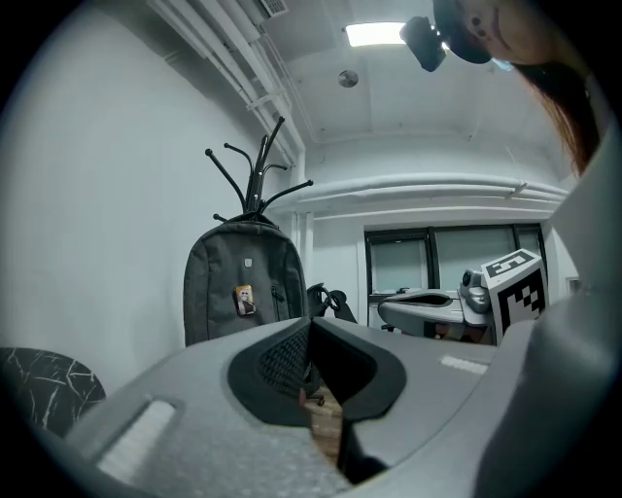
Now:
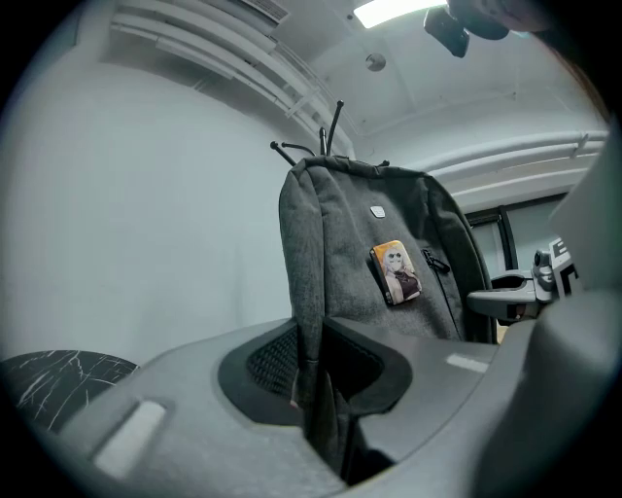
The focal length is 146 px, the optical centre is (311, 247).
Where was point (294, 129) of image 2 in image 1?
[252, 122]
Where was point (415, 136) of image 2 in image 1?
[365, 154]
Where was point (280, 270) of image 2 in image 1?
hidden
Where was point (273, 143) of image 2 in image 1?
[208, 150]
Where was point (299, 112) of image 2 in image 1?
[261, 107]
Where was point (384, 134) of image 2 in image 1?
[338, 146]
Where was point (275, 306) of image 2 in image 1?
hidden
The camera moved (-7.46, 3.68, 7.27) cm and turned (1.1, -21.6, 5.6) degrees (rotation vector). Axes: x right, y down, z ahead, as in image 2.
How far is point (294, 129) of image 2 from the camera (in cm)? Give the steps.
Match in image 1: (252, 122)
Lens distortion: too large to triangulate
Estimated depth ≈ 160.6 cm
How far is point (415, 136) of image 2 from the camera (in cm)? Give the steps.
Match in image 1: (365, 154)
Lens distortion: too large to triangulate
Estimated depth ≈ 133.7 cm
